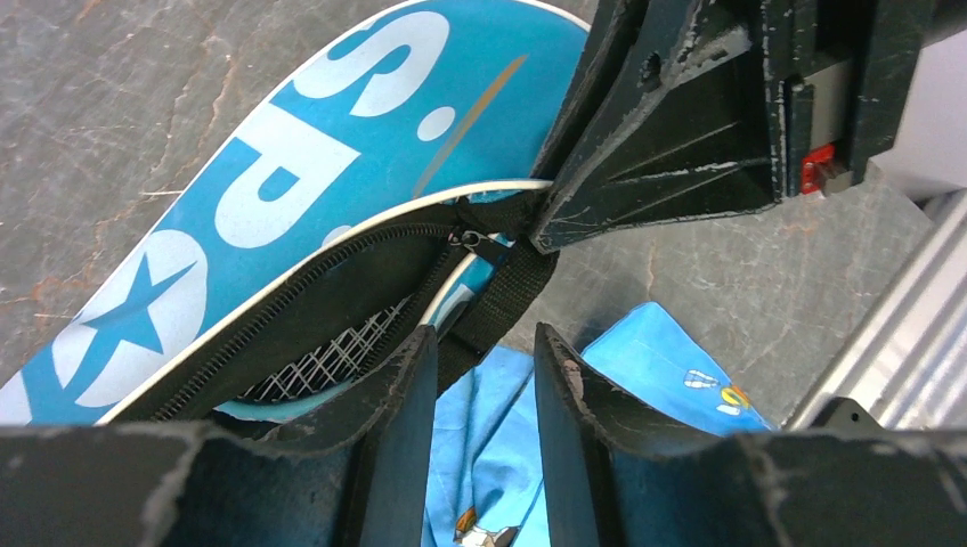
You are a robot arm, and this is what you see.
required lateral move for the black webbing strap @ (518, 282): Right
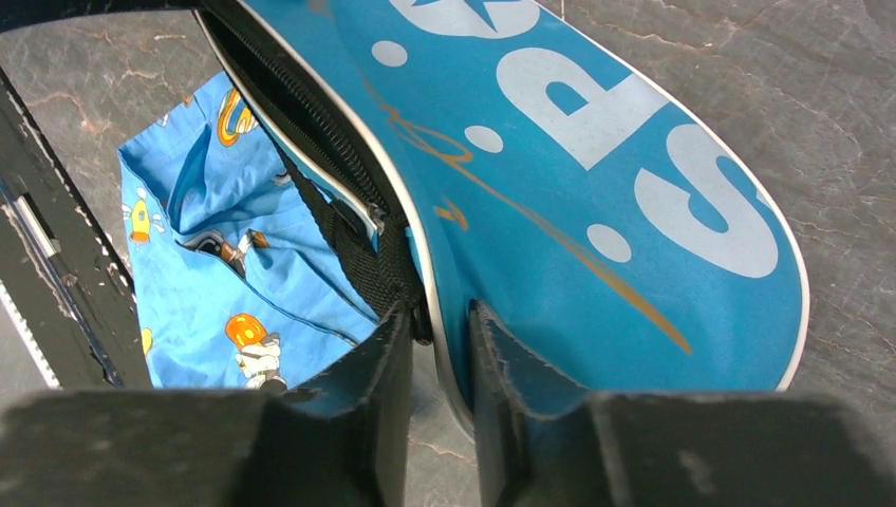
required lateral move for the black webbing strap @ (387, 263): Left
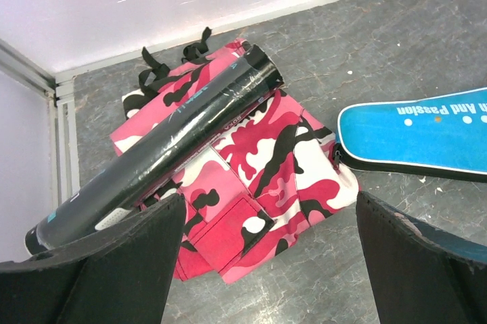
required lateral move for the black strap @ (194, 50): Left
